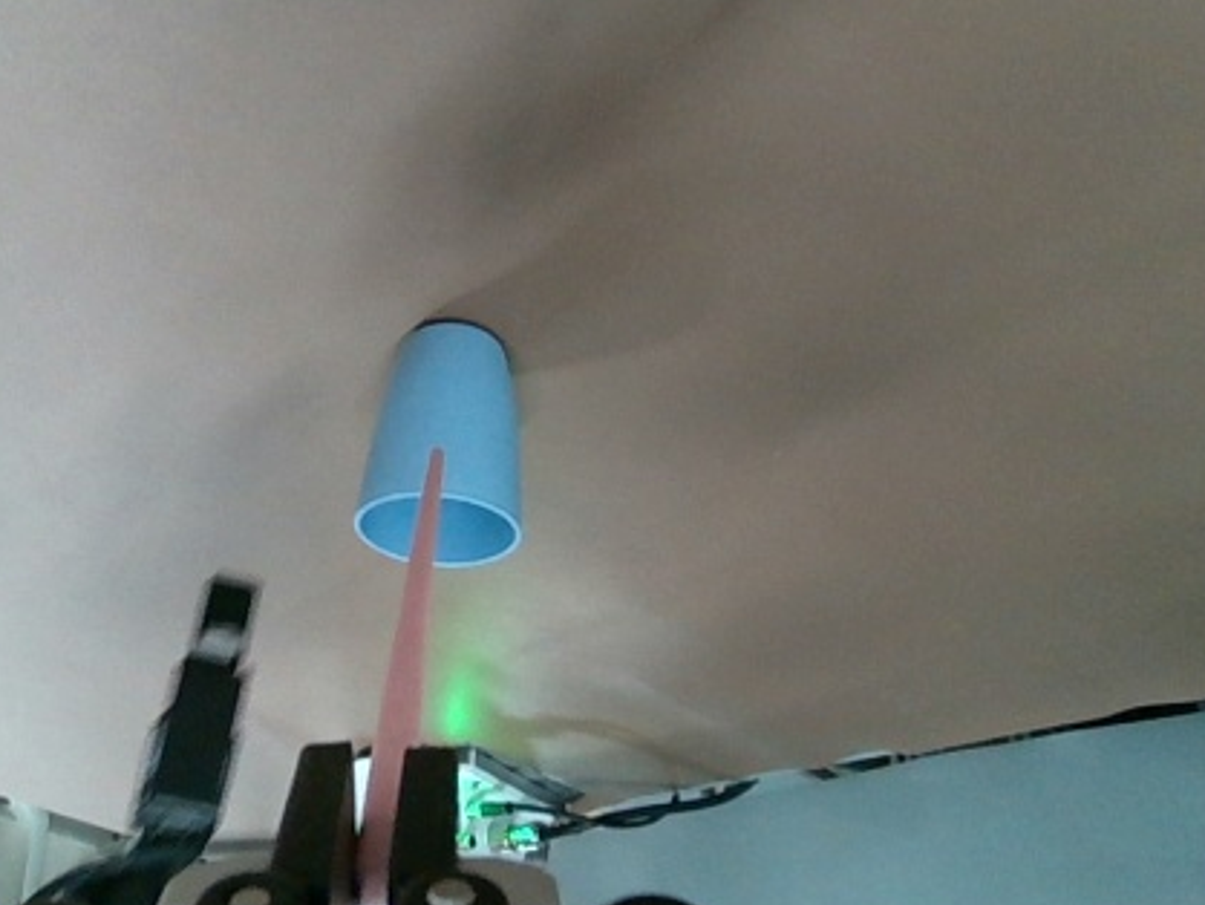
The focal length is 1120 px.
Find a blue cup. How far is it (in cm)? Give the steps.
Position in the image: (451, 402)
Endpoints: (373, 443), (517, 443)
Apparent size = 517 - 373 = 144 px
Actual size: about 6.9 cm
Distance = focal length * actual size / apparent size = 1120 * 6.9 / 144 = 53.7 cm
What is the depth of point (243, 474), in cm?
71.6
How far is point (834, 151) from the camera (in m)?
0.451
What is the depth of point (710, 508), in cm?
68.0
